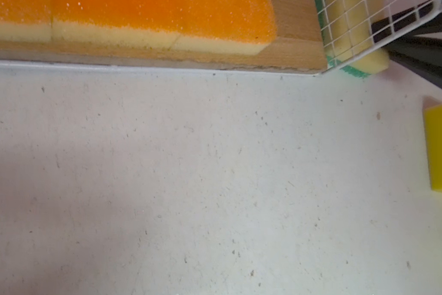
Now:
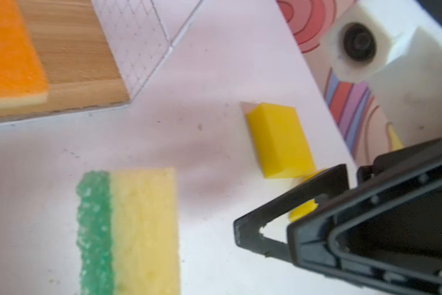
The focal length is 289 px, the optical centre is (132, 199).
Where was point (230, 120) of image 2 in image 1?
[407, 114]
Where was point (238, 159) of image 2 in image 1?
[408, 161]
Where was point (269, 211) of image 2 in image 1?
moved
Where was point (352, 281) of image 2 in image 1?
moved
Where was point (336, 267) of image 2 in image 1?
moved
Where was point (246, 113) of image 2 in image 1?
[425, 110]
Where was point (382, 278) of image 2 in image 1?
moved
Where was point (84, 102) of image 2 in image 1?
[288, 63]
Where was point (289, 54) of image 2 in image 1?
out of view
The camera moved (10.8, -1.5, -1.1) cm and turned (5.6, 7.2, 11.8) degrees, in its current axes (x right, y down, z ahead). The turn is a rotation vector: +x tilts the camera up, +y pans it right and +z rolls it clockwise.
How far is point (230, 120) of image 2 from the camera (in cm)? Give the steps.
Same point in image 1: (407, 114)
Lens distortion: small, but non-square pixels can throw off triangulation
Estimated depth ≈ 35.8 cm
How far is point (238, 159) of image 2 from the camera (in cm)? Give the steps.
Same point in image 1: (408, 161)
Lens distortion: small
Corrected for the turn = (408, 161) rotated by (-5.6, -7.2, -11.8) degrees = (334, 146)
Shift in x = 334 - 238 = 96 px
Pixels from centre = 334 - 132 = 202 px
Depth = (focal length * move right - pixels from centre * move ahead) / shift = (289 * 10.8 - 202 * (-1.1)) / 96 = (3121.2 - (-222.2)) / 96 = 3343.4 / 96 = 34.8 cm
